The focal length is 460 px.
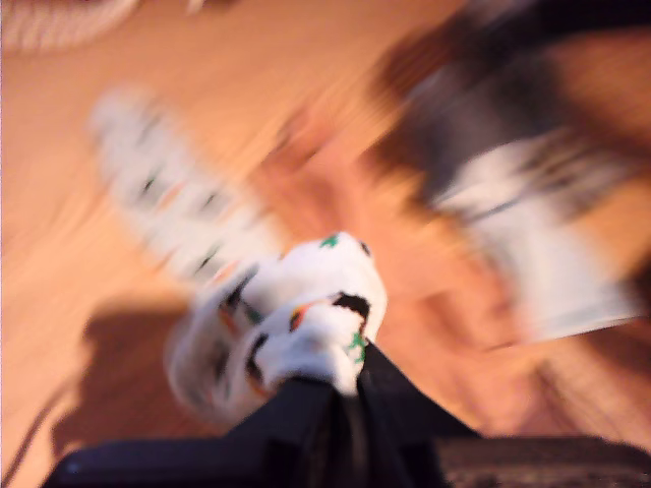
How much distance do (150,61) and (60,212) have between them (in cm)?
18.2

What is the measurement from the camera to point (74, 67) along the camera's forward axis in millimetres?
414

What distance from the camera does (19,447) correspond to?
0.839 feet

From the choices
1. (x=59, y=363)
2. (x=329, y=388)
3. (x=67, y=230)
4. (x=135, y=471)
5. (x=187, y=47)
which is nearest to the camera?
(x=135, y=471)

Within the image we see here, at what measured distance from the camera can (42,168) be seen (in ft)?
1.195

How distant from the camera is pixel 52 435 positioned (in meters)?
0.272

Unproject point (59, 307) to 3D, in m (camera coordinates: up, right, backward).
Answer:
(-0.040, -0.188, -0.318)

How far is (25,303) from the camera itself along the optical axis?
12.34 inches

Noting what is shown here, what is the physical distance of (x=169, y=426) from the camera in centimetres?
29.6

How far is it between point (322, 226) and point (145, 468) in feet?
1.136

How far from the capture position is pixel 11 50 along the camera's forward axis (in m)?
0.395

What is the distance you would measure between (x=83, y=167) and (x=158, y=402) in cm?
20.2

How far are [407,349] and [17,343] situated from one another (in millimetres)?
271

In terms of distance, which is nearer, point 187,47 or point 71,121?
point 71,121

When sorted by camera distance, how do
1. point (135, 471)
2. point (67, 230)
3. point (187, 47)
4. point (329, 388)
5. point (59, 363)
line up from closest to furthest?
point (135, 471), point (329, 388), point (59, 363), point (67, 230), point (187, 47)

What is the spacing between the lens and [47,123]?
15.08 inches

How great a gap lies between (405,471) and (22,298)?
1.083 feet

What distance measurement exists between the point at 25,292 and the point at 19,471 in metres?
0.120

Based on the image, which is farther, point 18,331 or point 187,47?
point 187,47

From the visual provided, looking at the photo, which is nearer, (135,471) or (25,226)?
(135,471)

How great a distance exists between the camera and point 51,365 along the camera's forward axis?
11.74 inches

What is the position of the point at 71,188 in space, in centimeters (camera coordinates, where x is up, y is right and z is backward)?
(4.8, -20.5, -36.4)

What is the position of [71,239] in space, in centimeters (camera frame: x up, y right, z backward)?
(0.8, -19.4, -34.4)
